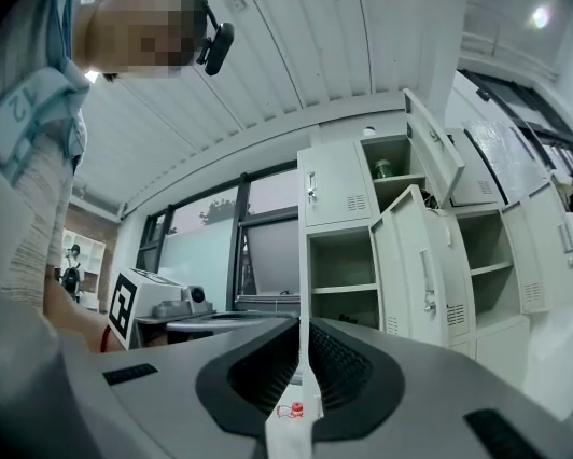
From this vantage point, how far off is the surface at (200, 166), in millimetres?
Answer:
Depth: 1907 mm.
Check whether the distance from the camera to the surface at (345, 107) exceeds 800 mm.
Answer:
yep
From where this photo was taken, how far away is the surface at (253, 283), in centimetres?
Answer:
I'd estimate 146.7 cm.
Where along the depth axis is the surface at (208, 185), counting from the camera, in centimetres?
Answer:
Depth: 217.3 cm.
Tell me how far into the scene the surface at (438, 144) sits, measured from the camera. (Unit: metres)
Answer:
I'd estimate 0.346 m.
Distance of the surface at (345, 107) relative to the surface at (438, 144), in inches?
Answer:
That's roughly 52.1 in.
